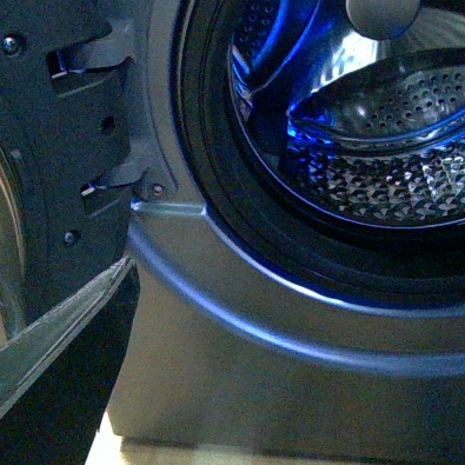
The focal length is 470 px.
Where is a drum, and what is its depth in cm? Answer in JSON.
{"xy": [433, 170], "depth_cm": 60.4}
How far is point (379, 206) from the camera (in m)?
0.54
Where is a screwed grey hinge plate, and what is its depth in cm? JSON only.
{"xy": [140, 112], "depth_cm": 33.2}
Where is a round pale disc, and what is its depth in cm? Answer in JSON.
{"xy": [383, 0], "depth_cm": 71.4}
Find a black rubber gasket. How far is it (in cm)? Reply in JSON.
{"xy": [208, 135], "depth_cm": 35.0}
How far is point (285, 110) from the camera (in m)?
0.75
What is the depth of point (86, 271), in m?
0.33
